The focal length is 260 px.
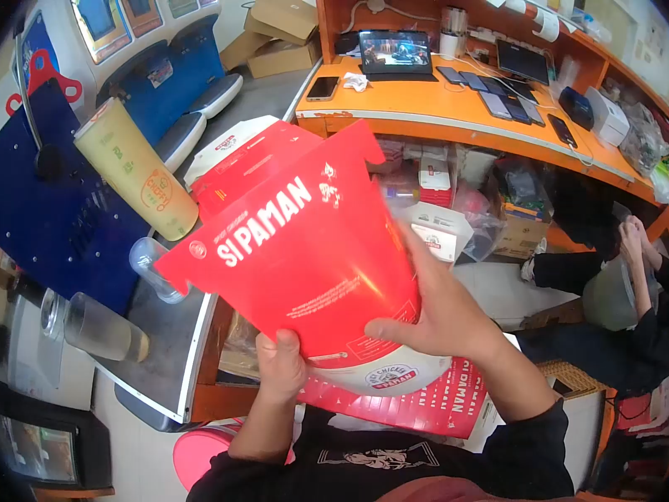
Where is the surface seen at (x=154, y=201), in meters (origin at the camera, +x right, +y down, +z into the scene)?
(-0.323, -0.087, 0.376)

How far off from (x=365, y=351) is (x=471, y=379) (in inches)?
9.17

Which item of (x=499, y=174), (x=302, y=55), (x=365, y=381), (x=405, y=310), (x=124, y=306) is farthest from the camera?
(x=499, y=174)

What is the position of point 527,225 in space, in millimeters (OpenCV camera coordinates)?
(827, -108, 879)

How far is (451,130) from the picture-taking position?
597 millimetres

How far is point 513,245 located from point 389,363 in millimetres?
1013

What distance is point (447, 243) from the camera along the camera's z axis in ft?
2.804

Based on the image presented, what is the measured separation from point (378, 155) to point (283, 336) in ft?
0.656

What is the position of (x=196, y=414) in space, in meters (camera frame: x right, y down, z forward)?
(-0.235, 0.277, 0.326)

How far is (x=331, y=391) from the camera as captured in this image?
1.392ft

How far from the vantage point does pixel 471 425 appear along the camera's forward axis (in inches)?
12.12

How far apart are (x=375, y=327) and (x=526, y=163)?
48.18 inches

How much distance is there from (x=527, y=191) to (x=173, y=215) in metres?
1.351

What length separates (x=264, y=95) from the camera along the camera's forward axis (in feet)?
2.421

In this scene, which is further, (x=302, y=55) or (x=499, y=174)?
(x=499, y=174)

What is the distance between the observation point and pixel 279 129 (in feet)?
1.908

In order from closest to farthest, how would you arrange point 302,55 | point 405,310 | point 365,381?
point 405,310, point 365,381, point 302,55

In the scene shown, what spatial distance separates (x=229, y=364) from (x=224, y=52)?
1.184 metres

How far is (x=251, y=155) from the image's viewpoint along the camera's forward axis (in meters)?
0.539

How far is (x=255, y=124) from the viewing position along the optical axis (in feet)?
2.014

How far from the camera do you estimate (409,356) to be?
291mm
